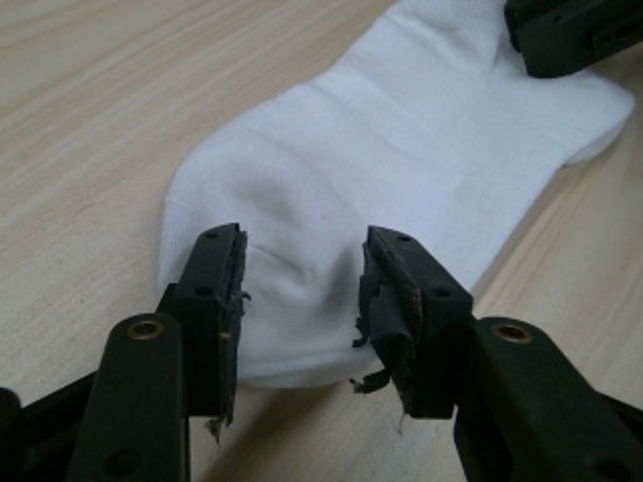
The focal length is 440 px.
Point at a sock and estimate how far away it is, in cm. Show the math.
Pixel: (404, 151)
Opposite edges: (307, 83), (472, 288)
Size in the image = √((472 - 307)² + (288 - 83)²) = 263 px
True size ≈ 8.2 cm
Depth = focal length × true size / size in the image = 440 × 8.2 / 263 = 13.7 cm
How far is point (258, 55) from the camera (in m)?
0.163
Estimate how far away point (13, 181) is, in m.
0.124
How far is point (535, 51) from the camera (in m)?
0.161
